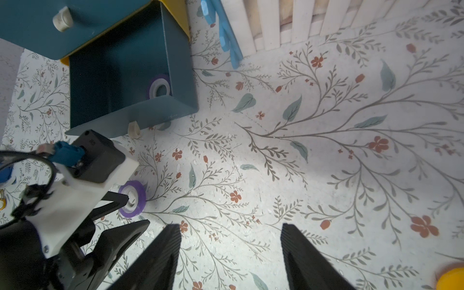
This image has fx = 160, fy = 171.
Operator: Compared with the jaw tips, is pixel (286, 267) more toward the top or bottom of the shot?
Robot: bottom
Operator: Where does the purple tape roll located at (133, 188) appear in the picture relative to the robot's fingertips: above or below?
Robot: above
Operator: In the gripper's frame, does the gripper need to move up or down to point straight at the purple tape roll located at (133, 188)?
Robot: down
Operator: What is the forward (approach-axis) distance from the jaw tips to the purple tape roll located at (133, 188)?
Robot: 13.5 cm
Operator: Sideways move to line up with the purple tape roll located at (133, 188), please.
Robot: 15.6 cm left
